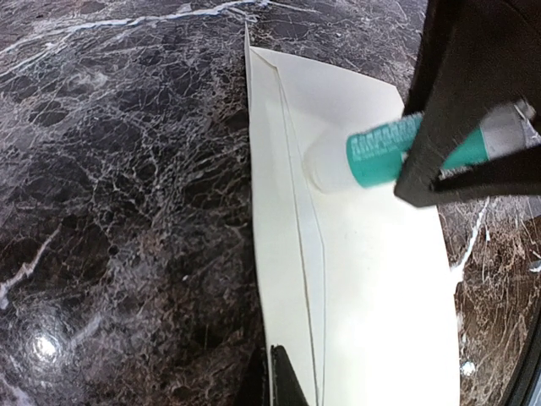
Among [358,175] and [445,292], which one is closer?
[358,175]

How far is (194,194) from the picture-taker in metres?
0.110

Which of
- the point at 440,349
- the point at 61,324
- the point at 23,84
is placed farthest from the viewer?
the point at 440,349

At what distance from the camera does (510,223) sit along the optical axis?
181 mm

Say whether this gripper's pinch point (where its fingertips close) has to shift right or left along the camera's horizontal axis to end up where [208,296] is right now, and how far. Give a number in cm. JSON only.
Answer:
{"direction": "left", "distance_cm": 2.2}

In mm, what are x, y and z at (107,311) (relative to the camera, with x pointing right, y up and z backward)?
(-54, -37, -86)

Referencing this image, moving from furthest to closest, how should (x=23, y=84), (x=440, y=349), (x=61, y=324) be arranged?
(x=440, y=349)
(x=23, y=84)
(x=61, y=324)

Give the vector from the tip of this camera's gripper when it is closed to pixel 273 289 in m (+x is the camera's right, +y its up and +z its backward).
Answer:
(0.001, 0.022, -0.014)

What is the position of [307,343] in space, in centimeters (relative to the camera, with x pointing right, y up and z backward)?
(1.7, -5.4, -10.3)

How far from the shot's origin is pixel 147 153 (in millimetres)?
109

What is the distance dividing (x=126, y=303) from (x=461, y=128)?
115 mm

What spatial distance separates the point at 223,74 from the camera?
5.33 inches

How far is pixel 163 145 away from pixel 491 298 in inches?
8.44

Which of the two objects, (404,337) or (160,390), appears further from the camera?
(404,337)

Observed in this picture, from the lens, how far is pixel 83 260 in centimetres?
8.8

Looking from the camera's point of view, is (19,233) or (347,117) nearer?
(19,233)

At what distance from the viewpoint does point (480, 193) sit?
7.7 cm

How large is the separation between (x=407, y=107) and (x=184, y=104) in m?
0.094

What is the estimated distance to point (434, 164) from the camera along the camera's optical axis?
0.077 metres

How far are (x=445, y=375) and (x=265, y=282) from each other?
0.381ft

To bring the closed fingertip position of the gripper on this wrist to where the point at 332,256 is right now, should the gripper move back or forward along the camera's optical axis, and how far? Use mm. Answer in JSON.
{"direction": "forward", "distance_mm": 26}

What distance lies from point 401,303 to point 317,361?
51 mm

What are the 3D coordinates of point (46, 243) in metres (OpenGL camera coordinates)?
(-0.080, -0.014, -0.085)

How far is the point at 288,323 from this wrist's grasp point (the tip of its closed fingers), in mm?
16

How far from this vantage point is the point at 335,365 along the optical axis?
0.103 m

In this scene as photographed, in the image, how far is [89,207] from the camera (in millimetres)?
95

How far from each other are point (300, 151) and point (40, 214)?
114mm
